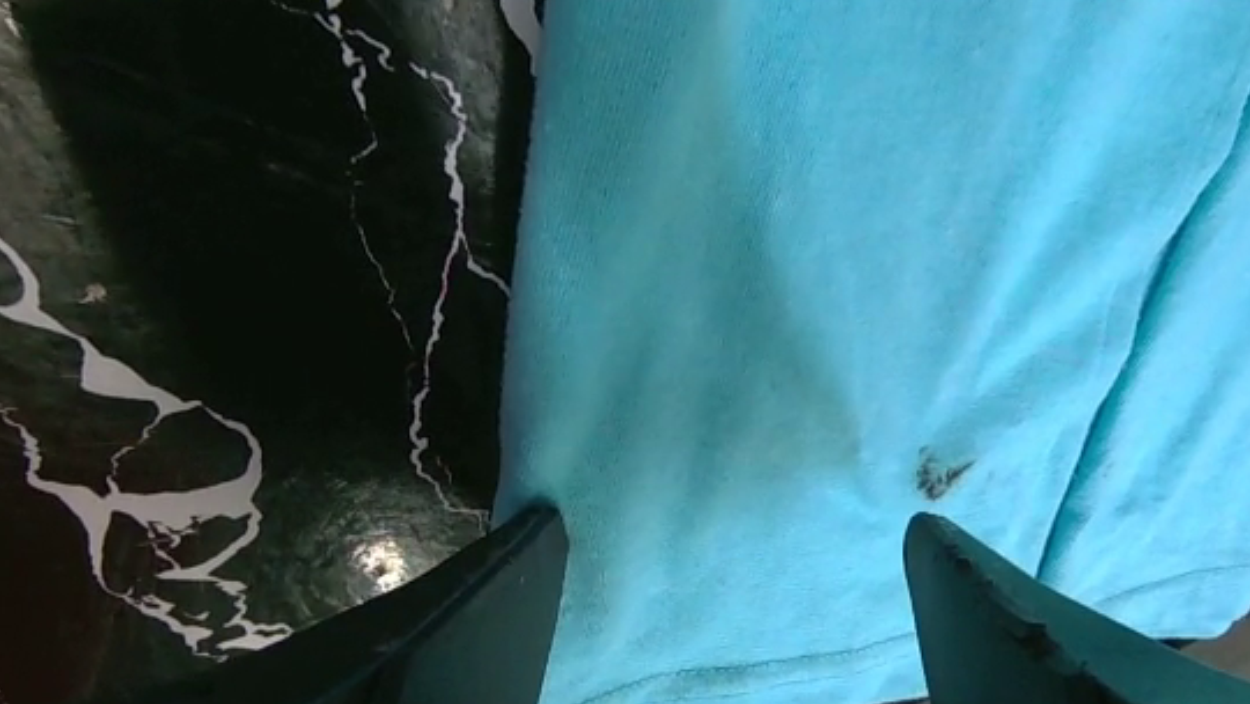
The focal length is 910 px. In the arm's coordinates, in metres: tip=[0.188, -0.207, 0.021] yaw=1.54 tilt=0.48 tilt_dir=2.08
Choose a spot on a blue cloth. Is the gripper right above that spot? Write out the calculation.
Blue cloth: at (1021, 195)
Going straight down, the gripper lands at: (704, 497)
Gap right in the picture ≈ 0.055 m
Gap up in the picture ≈ 0.049 m
Picture right, in the arm's axes = (cos(yaw), sin(yaw)) = (cos(1.54), sin(1.54)) = (0.031, 1.000)
Picture up, in the arm's axes = (-sin(yaw), cos(yaw)) = (-1.000, 0.031)
Move = gap right × picture right + gap up × picture up = 0.055 × (0.031, 1.000) + 0.049 × (-1.000, 0.031) = (-0.047, 0.057) m
Goal = tip + move = (0.188, -0.207) + (-0.047, 0.057) = (0.141, -0.150) m
Length of the move = √((-0.047)² + 0.057²) = 0.074 m
Lined up (within 0.02 m)? 0.074 ≥ 0.02, so no
